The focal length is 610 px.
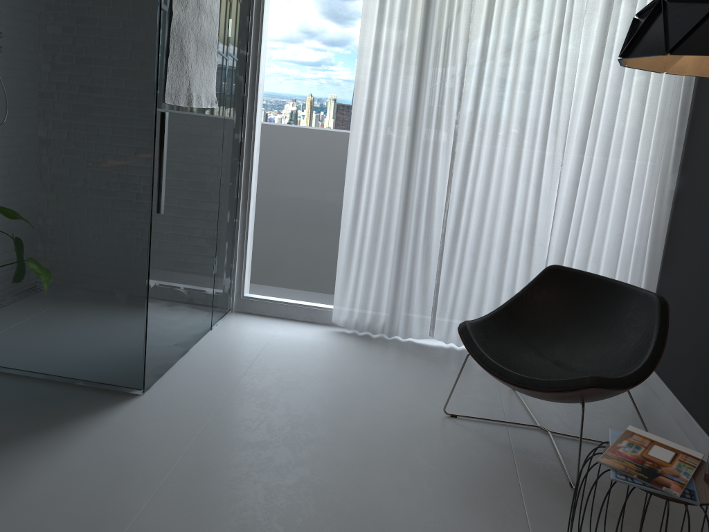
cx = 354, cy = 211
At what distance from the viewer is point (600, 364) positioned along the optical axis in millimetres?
2727

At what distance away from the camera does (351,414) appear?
2.78 metres

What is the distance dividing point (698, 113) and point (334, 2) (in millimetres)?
2098

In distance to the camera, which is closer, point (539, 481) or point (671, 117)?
point (539, 481)

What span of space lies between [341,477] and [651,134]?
2435mm

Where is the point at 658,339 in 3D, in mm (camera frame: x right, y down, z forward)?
(1276, 536, 2571)

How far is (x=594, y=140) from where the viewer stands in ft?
11.2

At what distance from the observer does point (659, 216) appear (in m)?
3.42

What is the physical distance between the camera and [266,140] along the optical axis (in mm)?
3795

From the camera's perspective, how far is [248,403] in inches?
110

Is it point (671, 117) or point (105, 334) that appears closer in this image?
point (105, 334)

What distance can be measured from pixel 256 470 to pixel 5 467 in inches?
34.6

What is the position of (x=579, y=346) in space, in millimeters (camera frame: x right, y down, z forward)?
(1059, 636, 2875)

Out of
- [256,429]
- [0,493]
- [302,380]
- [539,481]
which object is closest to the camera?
[0,493]

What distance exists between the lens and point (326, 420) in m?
2.71

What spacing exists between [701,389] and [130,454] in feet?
8.20

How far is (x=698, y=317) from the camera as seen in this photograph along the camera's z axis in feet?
9.62

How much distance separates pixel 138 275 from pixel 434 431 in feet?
4.84

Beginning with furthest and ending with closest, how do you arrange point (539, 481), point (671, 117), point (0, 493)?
point (671, 117)
point (539, 481)
point (0, 493)

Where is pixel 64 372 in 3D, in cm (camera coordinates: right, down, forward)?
(-133, 74, 281)

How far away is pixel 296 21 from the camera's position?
12.0 ft

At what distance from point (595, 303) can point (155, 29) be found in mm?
2352

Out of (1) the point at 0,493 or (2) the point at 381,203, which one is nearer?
(1) the point at 0,493
